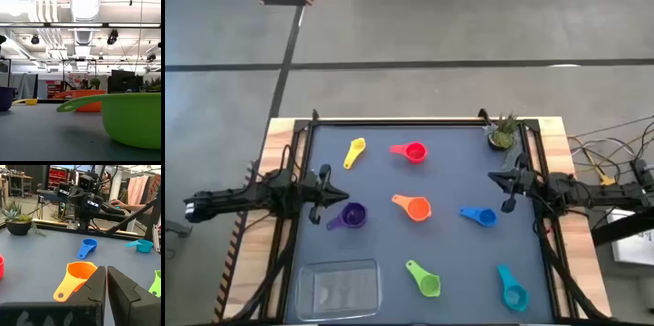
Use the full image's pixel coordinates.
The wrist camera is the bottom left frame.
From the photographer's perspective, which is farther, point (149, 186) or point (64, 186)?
point (149, 186)

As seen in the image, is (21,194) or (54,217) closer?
(54,217)

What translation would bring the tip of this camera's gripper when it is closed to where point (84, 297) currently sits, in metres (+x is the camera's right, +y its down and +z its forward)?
(-0.018, 0.002, -0.046)

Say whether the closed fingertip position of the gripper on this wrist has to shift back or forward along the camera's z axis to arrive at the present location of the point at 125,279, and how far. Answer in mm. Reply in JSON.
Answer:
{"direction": "back", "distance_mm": 29}

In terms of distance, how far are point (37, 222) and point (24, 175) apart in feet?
17.11

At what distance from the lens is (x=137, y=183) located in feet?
15.64

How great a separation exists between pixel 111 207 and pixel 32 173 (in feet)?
16.71

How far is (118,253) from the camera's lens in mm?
580

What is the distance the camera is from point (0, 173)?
4.68 m

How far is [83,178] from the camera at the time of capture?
1.799 feet

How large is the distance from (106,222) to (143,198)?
4.22m

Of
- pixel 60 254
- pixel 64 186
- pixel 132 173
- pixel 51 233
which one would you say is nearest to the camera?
pixel 60 254

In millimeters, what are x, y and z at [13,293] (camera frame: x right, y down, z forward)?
(-144, 104, 323)

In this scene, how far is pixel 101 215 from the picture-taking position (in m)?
1.10

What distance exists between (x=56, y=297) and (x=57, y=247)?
0.977 ft

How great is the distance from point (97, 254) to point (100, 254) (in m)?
0.01

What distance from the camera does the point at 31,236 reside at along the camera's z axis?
0.64 m

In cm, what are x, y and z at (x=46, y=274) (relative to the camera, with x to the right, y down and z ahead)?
(-9.1, 7.9, 39.7)

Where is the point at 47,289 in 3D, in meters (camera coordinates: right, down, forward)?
(-0.076, 0.102, 0.345)

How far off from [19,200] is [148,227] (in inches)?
202.80

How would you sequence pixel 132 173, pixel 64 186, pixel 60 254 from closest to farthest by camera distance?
1. pixel 60 254
2. pixel 64 186
3. pixel 132 173

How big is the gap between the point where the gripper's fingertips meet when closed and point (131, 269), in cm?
39.8

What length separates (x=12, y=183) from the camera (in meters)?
5.09

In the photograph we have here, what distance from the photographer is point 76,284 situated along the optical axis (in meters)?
0.29

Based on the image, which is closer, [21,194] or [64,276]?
[64,276]

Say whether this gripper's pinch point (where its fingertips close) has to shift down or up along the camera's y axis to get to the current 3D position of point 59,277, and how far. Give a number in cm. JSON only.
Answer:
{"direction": "down", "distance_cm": 6.5}

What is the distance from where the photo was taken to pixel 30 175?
5281 millimetres
